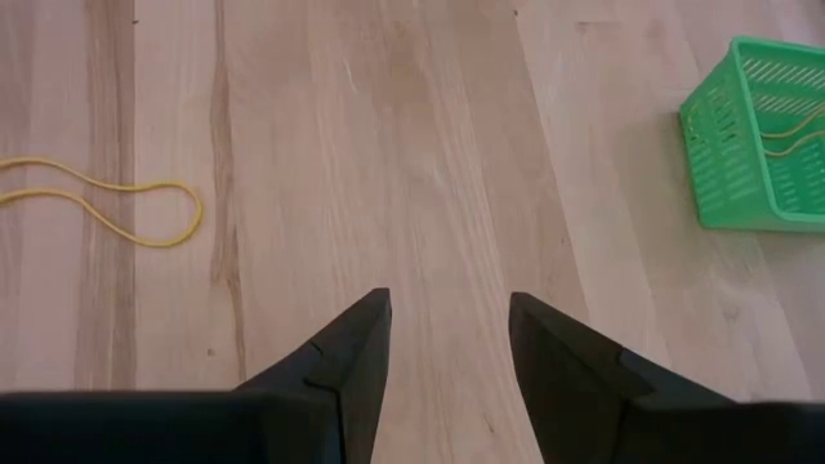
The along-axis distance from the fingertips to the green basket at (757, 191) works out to 0.12 metres.
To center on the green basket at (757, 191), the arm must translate right.
